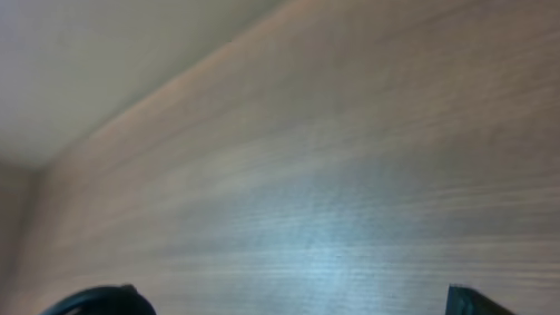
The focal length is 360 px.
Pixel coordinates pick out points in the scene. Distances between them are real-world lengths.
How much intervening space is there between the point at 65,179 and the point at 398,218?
2.252 feet

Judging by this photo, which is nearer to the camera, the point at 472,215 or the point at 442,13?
the point at 472,215

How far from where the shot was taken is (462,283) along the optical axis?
0.536 ft

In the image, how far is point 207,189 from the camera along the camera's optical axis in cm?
34.2

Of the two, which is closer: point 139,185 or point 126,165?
point 139,185

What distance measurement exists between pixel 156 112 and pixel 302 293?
34.3 centimetres

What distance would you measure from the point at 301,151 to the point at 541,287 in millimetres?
168

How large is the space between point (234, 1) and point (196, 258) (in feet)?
0.821

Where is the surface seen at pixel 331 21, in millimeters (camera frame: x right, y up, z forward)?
(41, 109, 291)

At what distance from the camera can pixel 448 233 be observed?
175 mm

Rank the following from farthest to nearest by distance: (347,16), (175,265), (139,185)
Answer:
(139,185)
(175,265)
(347,16)

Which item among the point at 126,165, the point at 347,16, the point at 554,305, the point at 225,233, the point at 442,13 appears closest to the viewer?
the point at 554,305

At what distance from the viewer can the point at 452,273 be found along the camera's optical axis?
168 mm

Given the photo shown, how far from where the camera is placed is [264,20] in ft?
1.189

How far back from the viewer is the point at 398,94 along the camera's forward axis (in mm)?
223

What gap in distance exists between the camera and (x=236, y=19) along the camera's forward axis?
0.386 meters

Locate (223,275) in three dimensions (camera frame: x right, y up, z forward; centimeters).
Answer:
(-4.5, -9.4, 28.7)

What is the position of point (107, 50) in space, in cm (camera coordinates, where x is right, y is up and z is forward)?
(-20.9, 13.0, 45.3)

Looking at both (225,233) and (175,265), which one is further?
(175,265)

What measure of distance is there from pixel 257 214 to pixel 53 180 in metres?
0.647

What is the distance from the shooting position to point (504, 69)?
18.1 cm

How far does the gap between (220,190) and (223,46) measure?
6.85 inches

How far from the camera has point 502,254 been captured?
0.510 ft
